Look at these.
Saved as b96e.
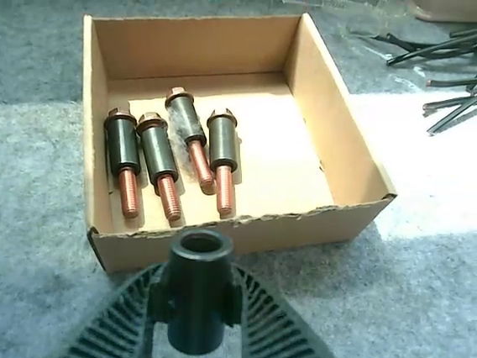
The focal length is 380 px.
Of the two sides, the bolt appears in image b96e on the left.
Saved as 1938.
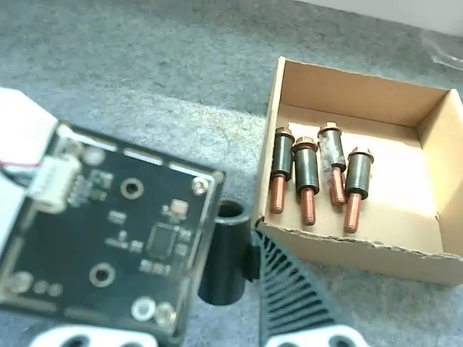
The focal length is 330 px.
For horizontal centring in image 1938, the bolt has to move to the left.
